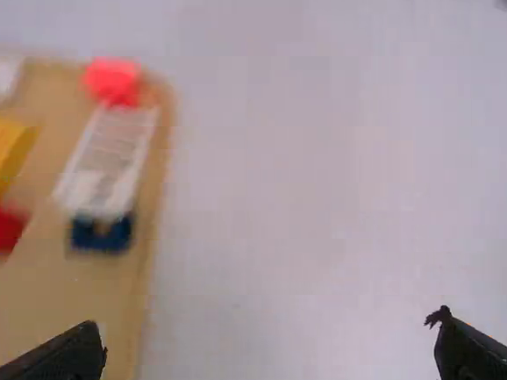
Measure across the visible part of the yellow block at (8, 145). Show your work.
Physical size ≈ 5.2 cm
Endpoints: (8, 116), (8, 188)
Size in the image = 188 - 116 = 72 px
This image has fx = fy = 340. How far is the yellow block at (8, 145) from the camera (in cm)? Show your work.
Distance from the camera = focal length · physical size / size in the image = 340 · 5.2 / 72 = 24.6 cm
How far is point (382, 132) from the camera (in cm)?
30.4
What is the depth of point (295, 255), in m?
0.265
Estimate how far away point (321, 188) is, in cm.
28.2
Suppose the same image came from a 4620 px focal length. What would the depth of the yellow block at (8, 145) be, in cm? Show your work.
Distance from the camera = focal length · physical size / size in the image = 4620 · 5.2 / 72 = 333.7 cm
